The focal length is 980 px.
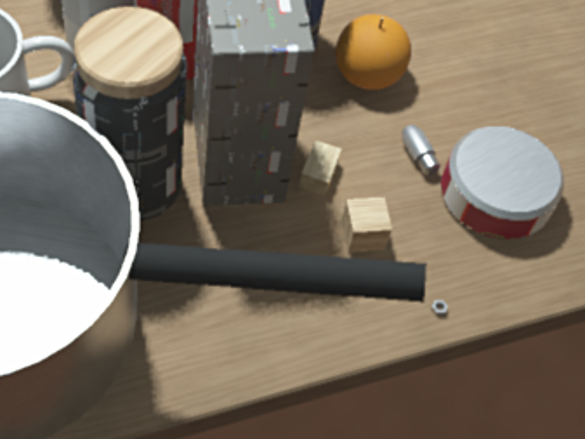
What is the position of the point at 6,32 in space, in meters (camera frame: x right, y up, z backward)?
(-0.215, 0.141, -0.720)

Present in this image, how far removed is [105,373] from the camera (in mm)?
613

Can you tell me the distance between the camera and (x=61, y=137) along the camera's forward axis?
63.5 centimetres

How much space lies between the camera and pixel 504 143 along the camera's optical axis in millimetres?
746

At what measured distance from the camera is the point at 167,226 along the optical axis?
71.3 centimetres

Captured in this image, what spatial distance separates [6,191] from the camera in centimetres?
70.0

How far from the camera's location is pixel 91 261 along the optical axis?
2.246ft

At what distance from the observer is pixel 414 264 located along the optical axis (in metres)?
0.550

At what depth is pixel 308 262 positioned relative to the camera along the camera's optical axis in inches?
21.77
